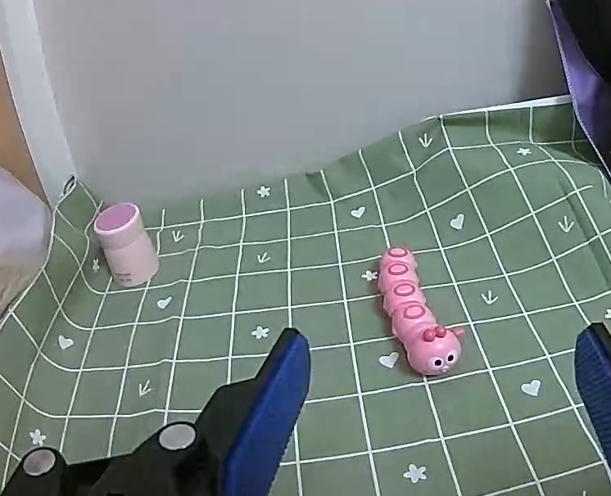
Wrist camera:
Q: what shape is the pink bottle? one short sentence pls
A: It's roughly cylindrical.
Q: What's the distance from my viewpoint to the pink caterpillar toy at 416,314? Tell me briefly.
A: 36.5 centimetres, roughly.
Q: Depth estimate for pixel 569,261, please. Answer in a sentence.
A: Its depth is about 39.7 centimetres.
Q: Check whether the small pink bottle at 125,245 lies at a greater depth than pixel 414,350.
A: Yes.
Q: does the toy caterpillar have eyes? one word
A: Yes
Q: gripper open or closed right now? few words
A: Open, jaws wide apart
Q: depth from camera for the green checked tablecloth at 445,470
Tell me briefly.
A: 28.8 centimetres or so.
